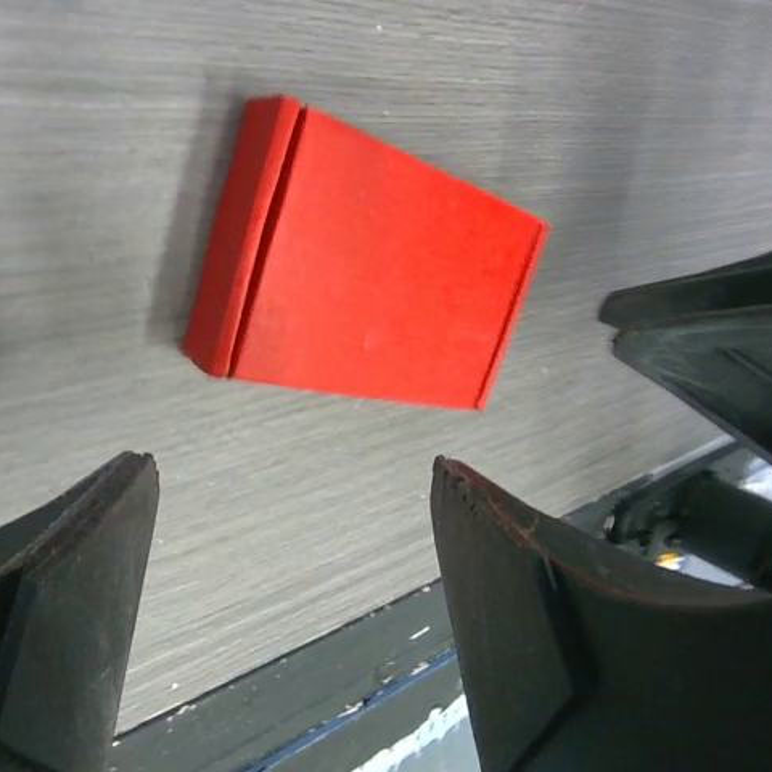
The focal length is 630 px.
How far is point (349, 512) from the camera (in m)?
0.277
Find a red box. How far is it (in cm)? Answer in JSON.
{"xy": [364, 274], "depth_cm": 20.0}
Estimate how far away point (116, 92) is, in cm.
16.5
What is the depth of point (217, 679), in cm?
26.6
